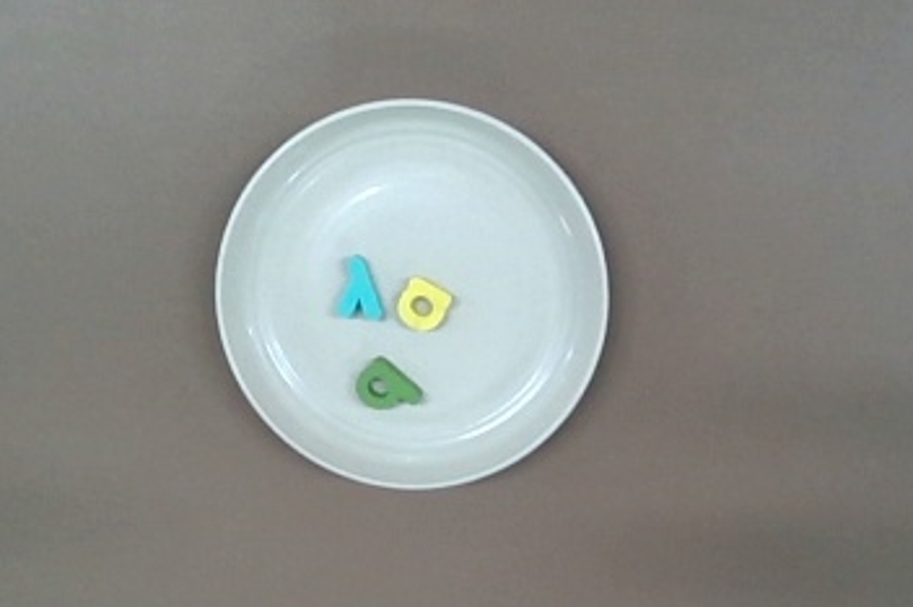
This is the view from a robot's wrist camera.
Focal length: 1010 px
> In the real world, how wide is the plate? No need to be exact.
199 mm.
